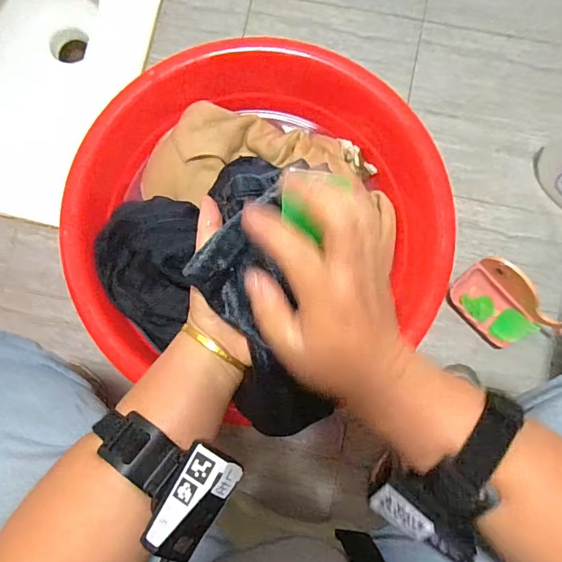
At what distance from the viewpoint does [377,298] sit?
0.895 ft

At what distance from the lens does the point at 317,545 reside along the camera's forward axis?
0.34 m

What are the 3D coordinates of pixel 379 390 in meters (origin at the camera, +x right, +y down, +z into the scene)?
(0.057, 0.067, 0.269)

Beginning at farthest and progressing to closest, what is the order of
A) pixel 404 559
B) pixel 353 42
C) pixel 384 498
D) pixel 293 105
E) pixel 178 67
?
pixel 353 42
pixel 293 105
pixel 178 67
pixel 404 559
pixel 384 498

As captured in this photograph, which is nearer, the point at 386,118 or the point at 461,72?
the point at 386,118

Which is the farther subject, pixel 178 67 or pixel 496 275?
pixel 496 275

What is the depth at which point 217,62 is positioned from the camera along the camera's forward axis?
0.59 metres

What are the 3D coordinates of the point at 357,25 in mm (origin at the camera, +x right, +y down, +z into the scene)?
(120, -416, 798)

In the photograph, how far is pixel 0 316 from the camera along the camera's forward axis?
0.67 m

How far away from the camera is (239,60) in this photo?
0.60 meters

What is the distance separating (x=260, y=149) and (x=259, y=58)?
11.1cm

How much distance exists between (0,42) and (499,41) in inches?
34.12

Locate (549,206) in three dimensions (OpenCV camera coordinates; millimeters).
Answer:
(420, -113, 770)

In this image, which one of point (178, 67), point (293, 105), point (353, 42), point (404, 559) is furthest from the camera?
point (353, 42)

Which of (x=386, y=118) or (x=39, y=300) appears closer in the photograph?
(x=386, y=118)

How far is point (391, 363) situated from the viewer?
27.9cm

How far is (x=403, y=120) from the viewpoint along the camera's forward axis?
59.2 centimetres

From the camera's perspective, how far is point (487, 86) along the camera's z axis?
795 millimetres

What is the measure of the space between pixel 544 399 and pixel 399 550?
0.17m

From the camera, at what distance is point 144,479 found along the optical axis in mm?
265

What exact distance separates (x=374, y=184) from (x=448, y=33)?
1.111 feet

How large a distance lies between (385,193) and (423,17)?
0.36m

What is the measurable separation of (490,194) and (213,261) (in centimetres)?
61.9
